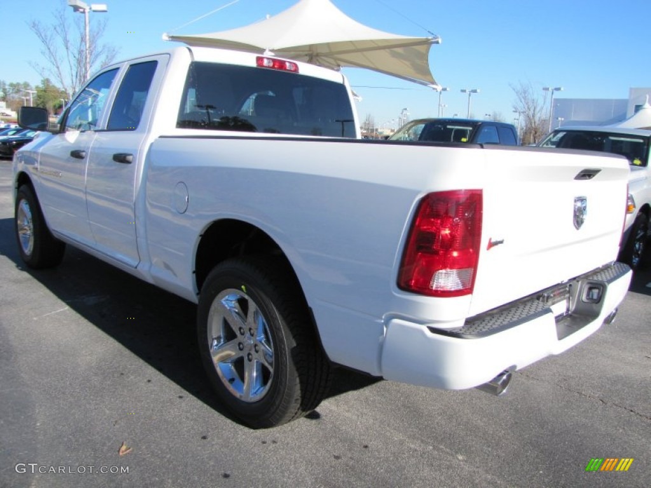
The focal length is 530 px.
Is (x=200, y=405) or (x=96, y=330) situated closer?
(x=200, y=405)

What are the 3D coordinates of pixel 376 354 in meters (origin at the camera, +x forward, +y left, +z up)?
(2.12, -0.20, -0.44)

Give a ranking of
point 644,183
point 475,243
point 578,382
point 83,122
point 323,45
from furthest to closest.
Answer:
1. point 323,45
2. point 644,183
3. point 83,122
4. point 578,382
5. point 475,243

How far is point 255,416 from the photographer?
270 cm

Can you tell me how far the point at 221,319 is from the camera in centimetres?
293

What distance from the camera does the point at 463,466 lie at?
8.29 feet

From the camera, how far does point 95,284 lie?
16.8 ft

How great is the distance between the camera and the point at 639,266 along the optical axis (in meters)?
7.08

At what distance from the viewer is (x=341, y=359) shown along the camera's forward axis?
90.3 inches

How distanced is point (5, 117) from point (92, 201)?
269ft

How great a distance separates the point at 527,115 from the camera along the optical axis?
32.8m

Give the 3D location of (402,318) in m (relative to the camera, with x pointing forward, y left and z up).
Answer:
(2.04, -0.30, -0.29)

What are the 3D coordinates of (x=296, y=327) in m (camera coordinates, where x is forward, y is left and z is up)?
(2.47, 0.14, -0.39)

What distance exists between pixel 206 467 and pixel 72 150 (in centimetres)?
290

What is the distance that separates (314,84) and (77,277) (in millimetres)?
3100

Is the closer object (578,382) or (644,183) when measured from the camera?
(578,382)

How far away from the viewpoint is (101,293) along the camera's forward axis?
486 cm

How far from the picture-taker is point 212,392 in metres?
3.15

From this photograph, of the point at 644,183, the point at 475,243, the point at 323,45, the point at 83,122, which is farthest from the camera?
the point at 323,45

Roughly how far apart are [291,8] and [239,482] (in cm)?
1187

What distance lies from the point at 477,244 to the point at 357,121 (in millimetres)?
3059

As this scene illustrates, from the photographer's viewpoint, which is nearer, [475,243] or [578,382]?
[475,243]

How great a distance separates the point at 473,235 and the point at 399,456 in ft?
4.07
